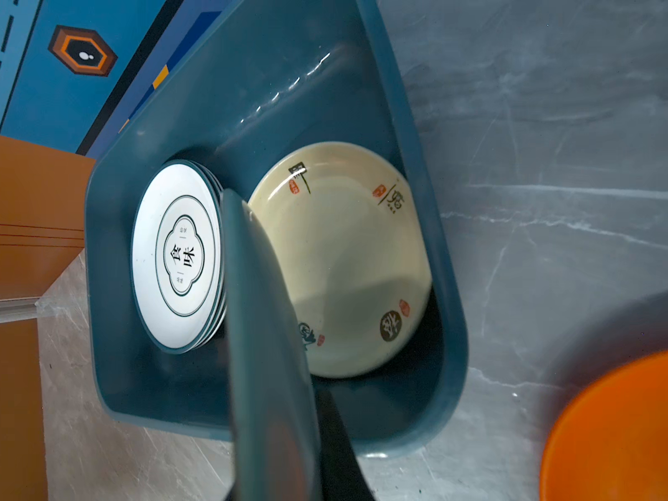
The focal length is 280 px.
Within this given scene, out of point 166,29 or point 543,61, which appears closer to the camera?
point 543,61

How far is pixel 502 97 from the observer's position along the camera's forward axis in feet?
0.55

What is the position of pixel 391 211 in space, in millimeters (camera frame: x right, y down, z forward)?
(35, -23, 183)

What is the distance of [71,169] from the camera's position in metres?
0.32

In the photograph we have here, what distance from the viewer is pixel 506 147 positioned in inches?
6.59

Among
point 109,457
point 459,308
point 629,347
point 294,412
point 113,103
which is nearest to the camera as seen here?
point 294,412

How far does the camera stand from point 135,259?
31.0 centimetres

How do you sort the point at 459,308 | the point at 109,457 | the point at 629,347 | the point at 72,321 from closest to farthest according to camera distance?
1. the point at 459,308
2. the point at 629,347
3. the point at 109,457
4. the point at 72,321

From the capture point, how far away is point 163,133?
0.833 feet

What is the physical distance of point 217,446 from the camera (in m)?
0.28

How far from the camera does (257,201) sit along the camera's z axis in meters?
0.22

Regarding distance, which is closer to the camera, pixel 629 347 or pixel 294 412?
pixel 294 412

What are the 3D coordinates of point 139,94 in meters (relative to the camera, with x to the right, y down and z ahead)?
(-0.201, -0.152, 0.264)

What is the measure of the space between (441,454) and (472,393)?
0.04 m

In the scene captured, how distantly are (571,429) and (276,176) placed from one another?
0.21 metres

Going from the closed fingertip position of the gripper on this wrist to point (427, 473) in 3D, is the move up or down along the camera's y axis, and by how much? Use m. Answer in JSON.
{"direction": "down", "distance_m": 0.080}

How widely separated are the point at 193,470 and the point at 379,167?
0.35 metres

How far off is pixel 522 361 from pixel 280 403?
0.493 ft

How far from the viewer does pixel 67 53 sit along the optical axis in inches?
8.14

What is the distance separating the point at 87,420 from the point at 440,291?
2.038 ft

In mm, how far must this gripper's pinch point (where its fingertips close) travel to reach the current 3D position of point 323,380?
114

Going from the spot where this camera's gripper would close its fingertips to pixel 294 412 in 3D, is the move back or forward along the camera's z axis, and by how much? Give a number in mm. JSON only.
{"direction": "back", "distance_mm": 27}

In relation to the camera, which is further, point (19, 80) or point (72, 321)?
point (72, 321)

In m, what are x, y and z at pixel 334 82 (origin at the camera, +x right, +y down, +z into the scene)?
(0.000, -0.117, 0.209)

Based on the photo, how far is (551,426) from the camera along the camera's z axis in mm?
158

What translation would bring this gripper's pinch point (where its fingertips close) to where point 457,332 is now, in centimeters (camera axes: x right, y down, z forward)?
(5.6, -2.1, 1.3)

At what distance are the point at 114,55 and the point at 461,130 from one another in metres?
0.29
